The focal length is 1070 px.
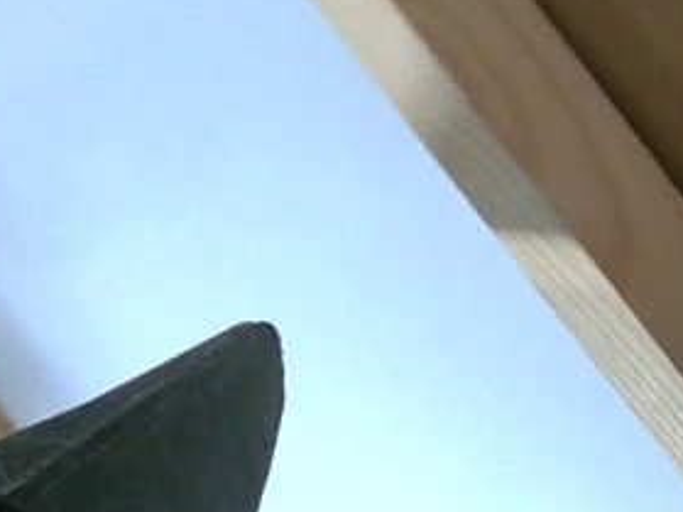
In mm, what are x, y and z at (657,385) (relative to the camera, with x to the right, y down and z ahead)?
(40, 17, 132)

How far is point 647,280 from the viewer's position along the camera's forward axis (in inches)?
5.10

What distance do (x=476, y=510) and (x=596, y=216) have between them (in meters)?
0.117

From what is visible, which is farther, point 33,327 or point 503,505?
point 33,327

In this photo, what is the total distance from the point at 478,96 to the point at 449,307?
0.072 meters

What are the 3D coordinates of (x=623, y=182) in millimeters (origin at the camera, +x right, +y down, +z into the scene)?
(36, -9, 133)

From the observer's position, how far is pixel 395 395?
23.2 cm

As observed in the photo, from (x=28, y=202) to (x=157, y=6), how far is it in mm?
140

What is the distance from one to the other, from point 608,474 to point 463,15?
0.300ft

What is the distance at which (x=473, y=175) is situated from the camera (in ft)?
0.456

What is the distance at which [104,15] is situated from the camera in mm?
238

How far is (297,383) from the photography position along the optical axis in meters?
0.268

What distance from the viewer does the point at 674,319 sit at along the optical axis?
129mm

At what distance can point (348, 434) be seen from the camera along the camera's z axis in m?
0.262

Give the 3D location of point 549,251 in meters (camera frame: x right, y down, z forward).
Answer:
(0.027, -0.001, 0.135)

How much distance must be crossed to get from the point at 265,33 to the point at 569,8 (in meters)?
0.072

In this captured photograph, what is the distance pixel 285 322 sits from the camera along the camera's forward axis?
0.253 metres

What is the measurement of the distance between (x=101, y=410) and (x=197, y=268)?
0.159m

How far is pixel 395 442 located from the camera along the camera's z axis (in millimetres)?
244
